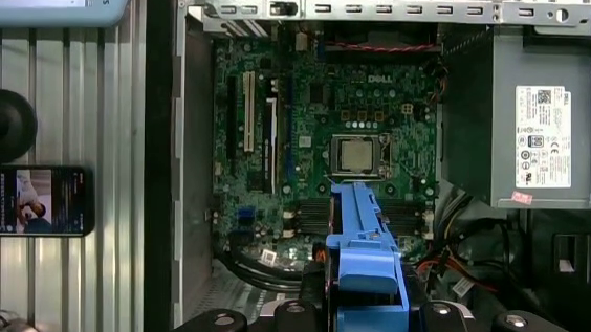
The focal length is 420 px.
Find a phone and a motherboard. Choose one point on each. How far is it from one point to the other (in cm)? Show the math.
Phone: at (45, 200), depth ≈ 46.0 cm
Motherboard: at (306, 122), depth ≈ 45.5 cm
Gap in the image plane ≈ 30.7 cm
Depth gap = 46.0 − 45.5 = 0.5 cm
Straight-line distance = √(gap in the image plane² + depth gap²) = √(30.7² + 0.5²) = 30.7 cm
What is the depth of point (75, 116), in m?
0.472
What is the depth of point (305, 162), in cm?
45.5
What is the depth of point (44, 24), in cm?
44.1
